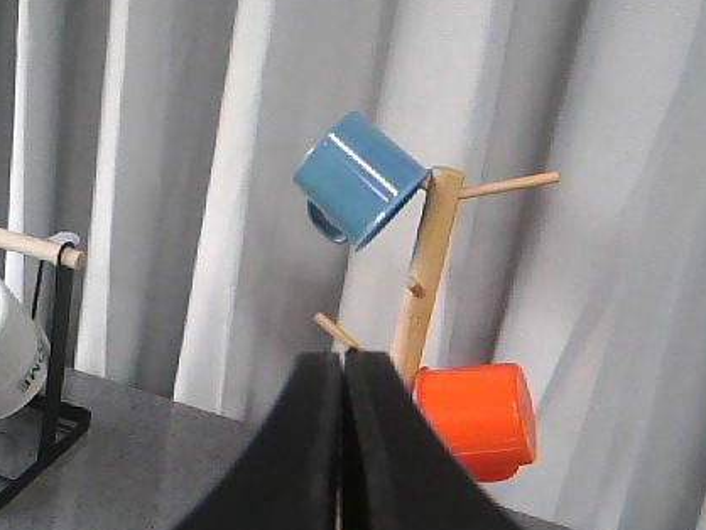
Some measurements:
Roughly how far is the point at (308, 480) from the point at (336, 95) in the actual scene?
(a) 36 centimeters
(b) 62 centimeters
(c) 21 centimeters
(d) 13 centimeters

b

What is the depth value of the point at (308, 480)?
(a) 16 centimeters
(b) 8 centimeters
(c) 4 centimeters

b

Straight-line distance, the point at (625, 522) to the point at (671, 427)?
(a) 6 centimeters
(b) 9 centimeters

b

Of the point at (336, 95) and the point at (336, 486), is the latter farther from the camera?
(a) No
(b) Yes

a

